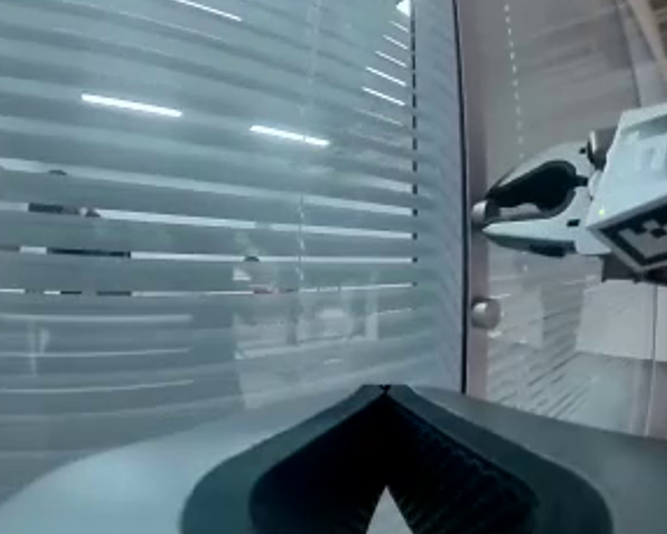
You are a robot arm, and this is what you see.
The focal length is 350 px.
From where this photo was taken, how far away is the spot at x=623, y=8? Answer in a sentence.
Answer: Along the camera's viewing axis, the spot at x=623, y=8 is 96.2 centimetres out.
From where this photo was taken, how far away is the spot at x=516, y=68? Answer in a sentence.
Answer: Along the camera's viewing axis, the spot at x=516, y=68 is 40.0 centimetres out.
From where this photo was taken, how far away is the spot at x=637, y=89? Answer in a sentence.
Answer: Along the camera's viewing axis, the spot at x=637, y=89 is 90.4 centimetres out.
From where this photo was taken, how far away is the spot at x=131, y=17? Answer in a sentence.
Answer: Along the camera's viewing axis, the spot at x=131, y=17 is 16.8 centimetres out.
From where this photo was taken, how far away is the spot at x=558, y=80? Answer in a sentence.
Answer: Along the camera's viewing axis, the spot at x=558, y=80 is 48.0 centimetres out.
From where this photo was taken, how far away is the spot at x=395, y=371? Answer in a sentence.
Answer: Along the camera's viewing axis, the spot at x=395, y=371 is 28.3 centimetres out.
